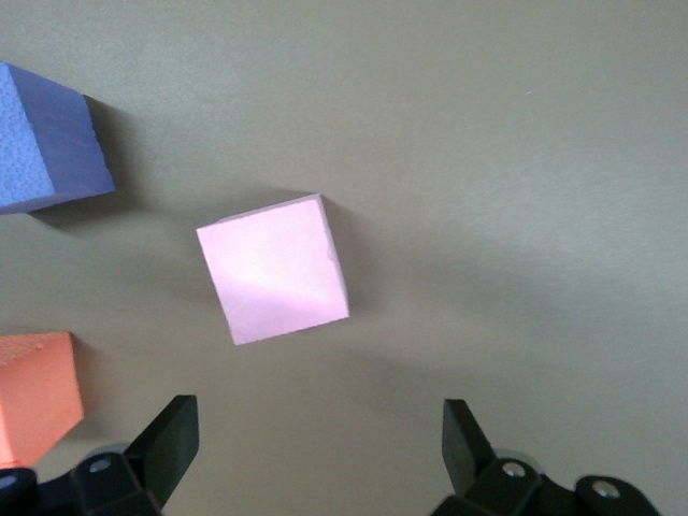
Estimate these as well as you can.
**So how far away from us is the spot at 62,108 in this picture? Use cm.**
21.6 cm

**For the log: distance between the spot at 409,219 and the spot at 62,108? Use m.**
0.201 m

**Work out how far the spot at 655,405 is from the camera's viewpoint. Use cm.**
29.5 cm

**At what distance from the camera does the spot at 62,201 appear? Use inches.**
9.1 in

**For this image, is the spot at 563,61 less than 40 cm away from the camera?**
yes

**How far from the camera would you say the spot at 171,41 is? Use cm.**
23.7 cm

